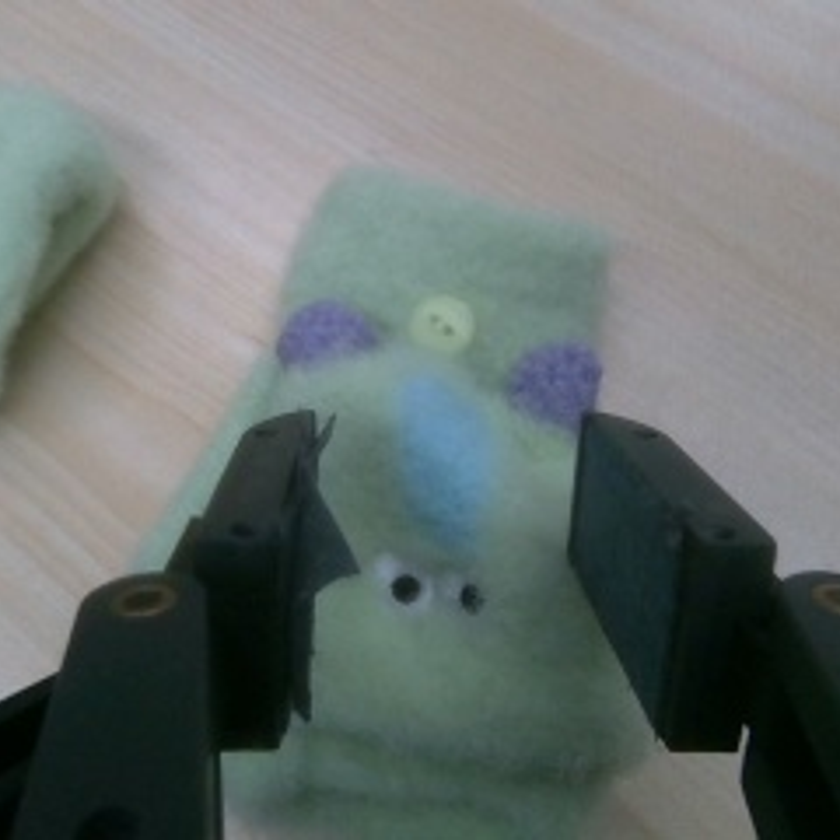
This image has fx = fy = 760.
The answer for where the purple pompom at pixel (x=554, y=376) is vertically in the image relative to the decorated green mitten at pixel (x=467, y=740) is up.
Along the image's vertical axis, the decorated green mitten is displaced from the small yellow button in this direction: down.
